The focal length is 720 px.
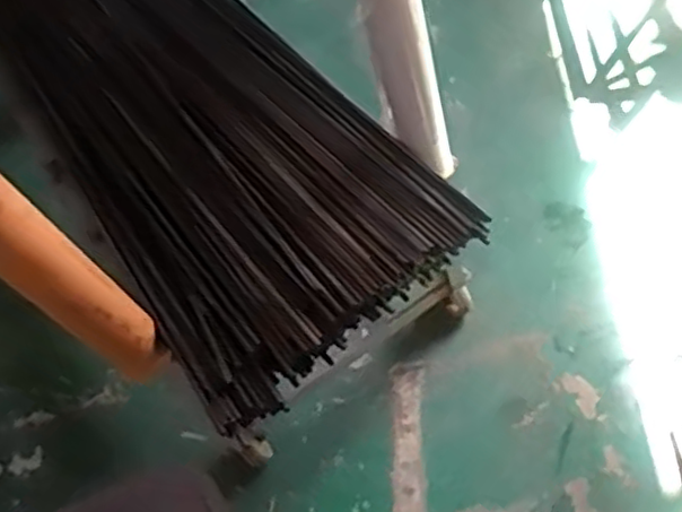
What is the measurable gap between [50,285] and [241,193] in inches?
15.80

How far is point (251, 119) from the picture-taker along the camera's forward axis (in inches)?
58.67

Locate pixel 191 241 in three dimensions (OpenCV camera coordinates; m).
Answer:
(-0.251, -0.028, 1.355)

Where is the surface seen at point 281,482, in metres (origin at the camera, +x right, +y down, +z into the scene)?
(-0.119, 0.508, 1.701)

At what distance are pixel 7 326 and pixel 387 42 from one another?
5.462ft

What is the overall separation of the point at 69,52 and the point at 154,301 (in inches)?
23.92

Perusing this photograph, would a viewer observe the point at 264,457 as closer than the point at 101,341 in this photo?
No

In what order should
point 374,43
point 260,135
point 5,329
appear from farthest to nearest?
point 5,329
point 260,135
point 374,43

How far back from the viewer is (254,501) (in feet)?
5.528

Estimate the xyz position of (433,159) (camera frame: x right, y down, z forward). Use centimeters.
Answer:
(17.5, -17.8, 131.7)

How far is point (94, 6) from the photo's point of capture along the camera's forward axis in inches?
62.29

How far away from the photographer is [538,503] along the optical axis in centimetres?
150.5

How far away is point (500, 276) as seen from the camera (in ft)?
6.100

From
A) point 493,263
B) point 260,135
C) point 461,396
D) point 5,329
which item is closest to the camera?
point 260,135

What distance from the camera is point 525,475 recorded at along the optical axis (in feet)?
5.062

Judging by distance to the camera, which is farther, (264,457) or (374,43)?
(264,457)

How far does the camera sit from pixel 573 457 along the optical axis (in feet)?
5.027

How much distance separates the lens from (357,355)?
1.690m

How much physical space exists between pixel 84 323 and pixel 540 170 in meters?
1.337

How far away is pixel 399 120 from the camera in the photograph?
1.256 metres

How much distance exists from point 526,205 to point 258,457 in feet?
3.096

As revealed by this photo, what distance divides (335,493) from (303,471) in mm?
94

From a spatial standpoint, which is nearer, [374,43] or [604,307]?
[374,43]
